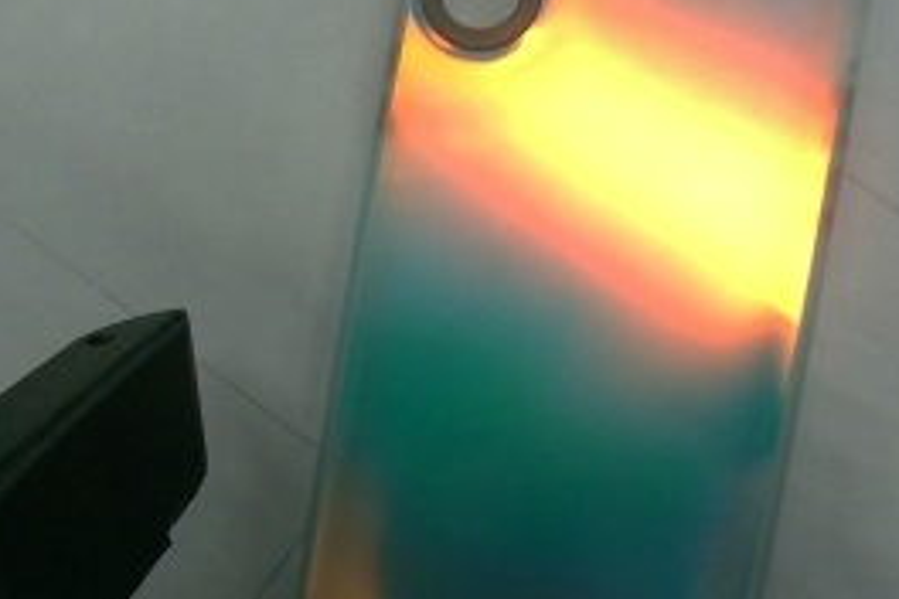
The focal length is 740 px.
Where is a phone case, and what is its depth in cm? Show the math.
Pixel: (590, 335)
Edges: (356, 257), (809, 338)
Size in pixels = sqrt((809 - 356)**2 + (338 - 257)**2) = 460 px
Physical size ~ 8.0 cm
Depth = focal length * physical size / size in pixels = 740 * 8.0 / 460 = 12.9 cm
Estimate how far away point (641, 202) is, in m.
0.129
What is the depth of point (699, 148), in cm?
12.8
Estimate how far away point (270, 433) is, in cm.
13.3
